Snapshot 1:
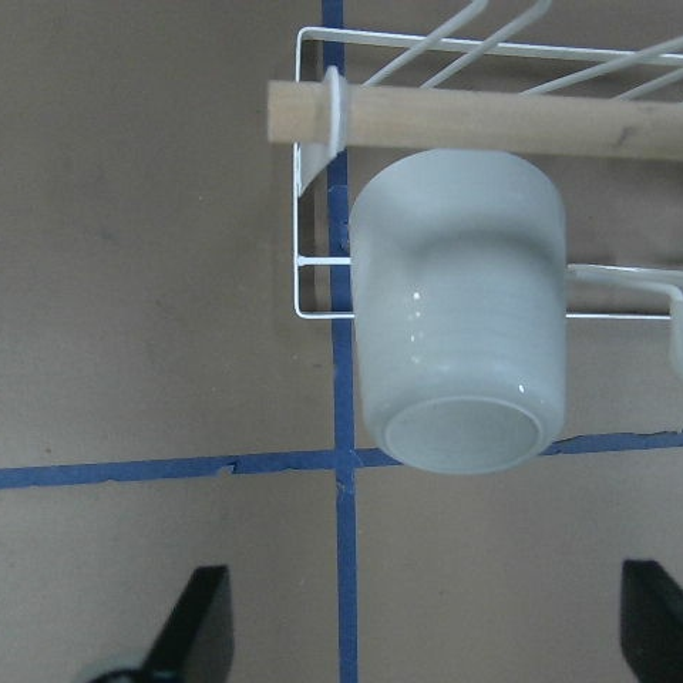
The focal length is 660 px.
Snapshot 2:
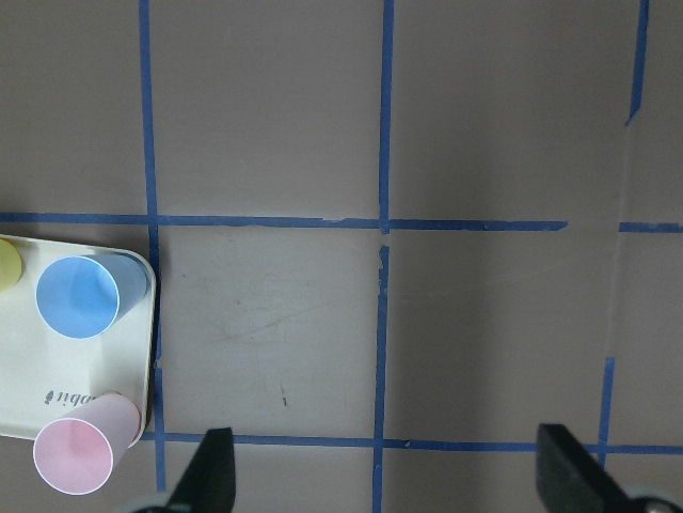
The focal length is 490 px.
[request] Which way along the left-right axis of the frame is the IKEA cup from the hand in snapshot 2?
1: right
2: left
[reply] 2
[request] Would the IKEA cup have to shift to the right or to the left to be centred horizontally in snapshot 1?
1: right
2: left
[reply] 2
